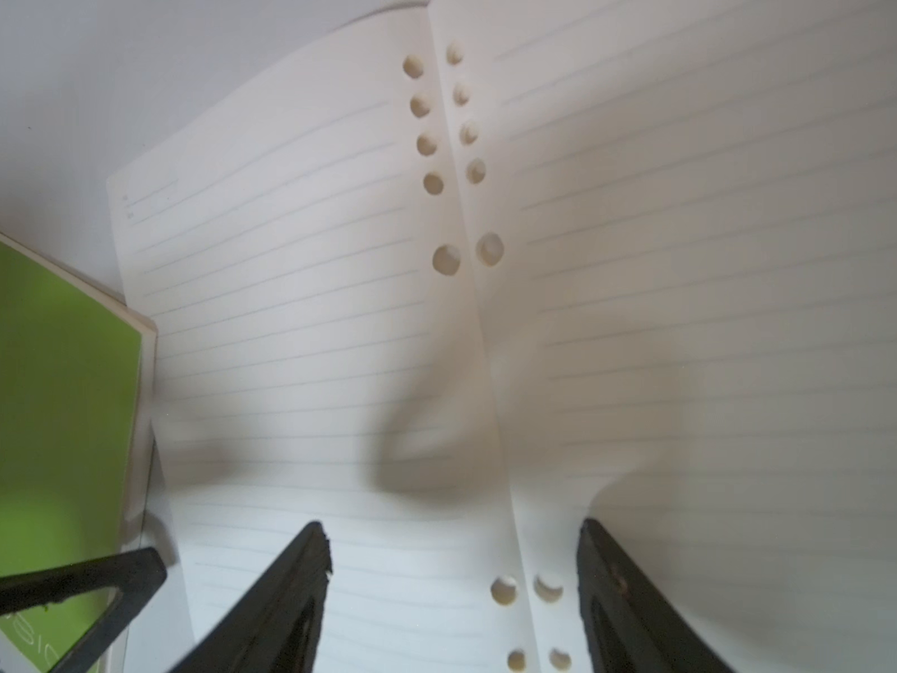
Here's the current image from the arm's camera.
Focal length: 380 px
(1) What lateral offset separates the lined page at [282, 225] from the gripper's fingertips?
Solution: Compared with the fingertips, the lined page at [282, 225] sits off to the side by 5.3 centimeters to the left.
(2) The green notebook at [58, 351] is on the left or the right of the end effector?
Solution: With respect to the fingers, the green notebook at [58, 351] is located on the left.
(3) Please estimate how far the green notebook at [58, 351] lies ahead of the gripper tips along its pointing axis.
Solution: In the gripper's forward direction, the gap from the tips to the green notebook at [58, 351] measures 8.5 centimeters.
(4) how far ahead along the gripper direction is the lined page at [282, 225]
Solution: Ignoring sideways offset, the lined page at [282, 225] is ahead of the fingertips along the gripper's axis by 6.2 centimeters.
